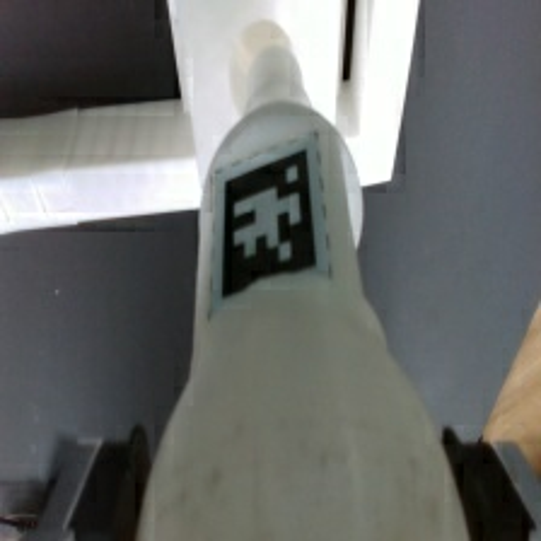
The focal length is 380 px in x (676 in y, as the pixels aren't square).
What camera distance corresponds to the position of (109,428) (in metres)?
0.350

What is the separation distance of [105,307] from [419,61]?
0.756 feet

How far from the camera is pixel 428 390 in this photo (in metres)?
0.361

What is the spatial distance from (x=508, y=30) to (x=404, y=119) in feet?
0.192

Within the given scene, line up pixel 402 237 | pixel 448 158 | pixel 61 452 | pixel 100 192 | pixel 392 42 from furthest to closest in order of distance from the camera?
pixel 61 452, pixel 402 237, pixel 448 158, pixel 100 192, pixel 392 42

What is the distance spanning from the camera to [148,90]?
0.685 feet

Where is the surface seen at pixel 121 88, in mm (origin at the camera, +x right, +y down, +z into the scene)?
(-83, -54, 207)

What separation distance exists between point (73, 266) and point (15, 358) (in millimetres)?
85

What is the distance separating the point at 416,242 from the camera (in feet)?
0.899

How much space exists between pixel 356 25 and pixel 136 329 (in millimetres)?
203

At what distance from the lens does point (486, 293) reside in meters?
0.304

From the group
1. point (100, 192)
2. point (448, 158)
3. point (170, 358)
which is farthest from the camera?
point (170, 358)

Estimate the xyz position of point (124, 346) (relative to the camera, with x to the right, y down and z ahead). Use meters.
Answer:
(-0.118, 0.036, 0.301)

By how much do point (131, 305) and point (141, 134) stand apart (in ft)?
0.342

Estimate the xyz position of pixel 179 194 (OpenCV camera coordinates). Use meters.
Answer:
(-0.050, -0.021, 0.201)

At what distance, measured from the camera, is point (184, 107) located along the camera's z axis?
0.669 feet

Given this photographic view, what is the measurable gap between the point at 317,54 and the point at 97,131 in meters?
0.126

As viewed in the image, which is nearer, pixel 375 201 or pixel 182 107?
pixel 182 107

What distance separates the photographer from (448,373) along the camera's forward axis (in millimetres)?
351

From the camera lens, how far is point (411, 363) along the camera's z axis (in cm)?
34.1

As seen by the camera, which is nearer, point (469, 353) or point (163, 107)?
point (163, 107)

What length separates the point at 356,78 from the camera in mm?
192

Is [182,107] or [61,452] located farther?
[61,452]
